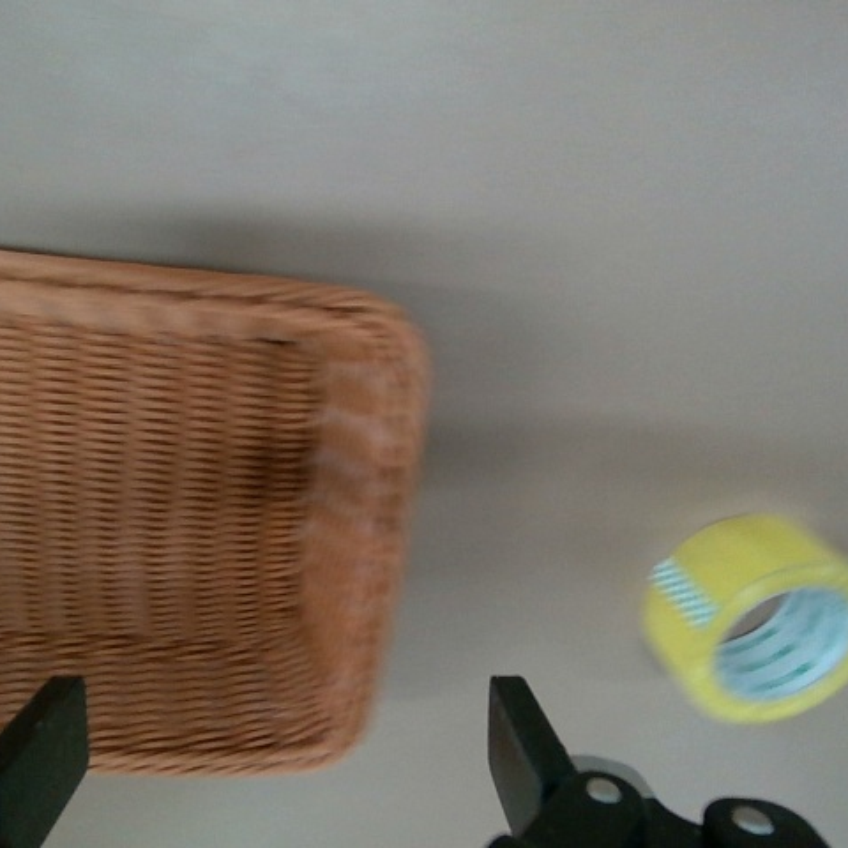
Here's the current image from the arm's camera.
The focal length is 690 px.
Is the tape lost if only the right half of the frame is kept?
no
Which vertical edge of the picture, left or right, is nearest to the tape?
right
